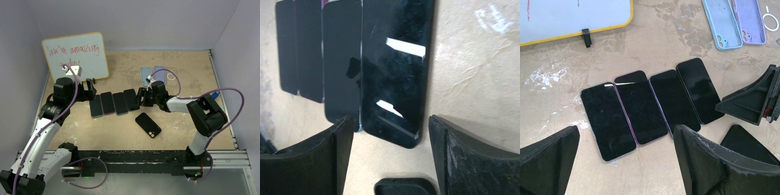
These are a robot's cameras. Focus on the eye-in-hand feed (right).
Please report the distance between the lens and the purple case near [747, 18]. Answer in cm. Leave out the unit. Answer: 50.5
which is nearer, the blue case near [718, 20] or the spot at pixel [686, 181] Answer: spot at pixel [686, 181]
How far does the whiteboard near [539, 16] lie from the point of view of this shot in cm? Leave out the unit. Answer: 29.5
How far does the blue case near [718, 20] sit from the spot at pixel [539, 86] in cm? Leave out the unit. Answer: 44.8
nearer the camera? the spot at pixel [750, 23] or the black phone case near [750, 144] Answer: black phone case near [750, 144]
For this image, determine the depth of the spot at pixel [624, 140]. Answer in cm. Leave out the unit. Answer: 34.4
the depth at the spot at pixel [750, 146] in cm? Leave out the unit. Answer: 42.5
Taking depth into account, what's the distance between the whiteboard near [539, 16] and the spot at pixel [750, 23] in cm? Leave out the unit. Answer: 50.8
